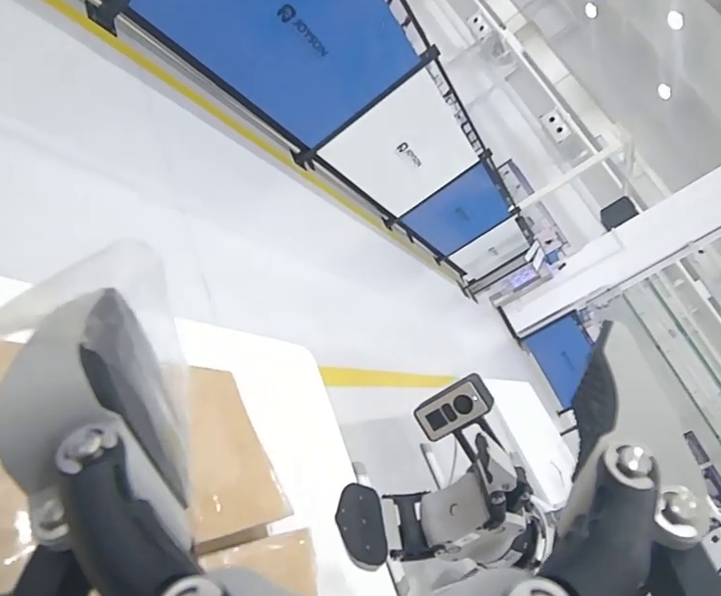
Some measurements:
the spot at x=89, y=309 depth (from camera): 0.1 m.
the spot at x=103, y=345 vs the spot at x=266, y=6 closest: The spot at x=103, y=345.
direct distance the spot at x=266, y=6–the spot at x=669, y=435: 2.6 m.
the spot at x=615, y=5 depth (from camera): 5.3 m.
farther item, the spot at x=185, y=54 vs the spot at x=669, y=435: The spot at x=185, y=54.
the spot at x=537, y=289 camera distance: 6.0 m.
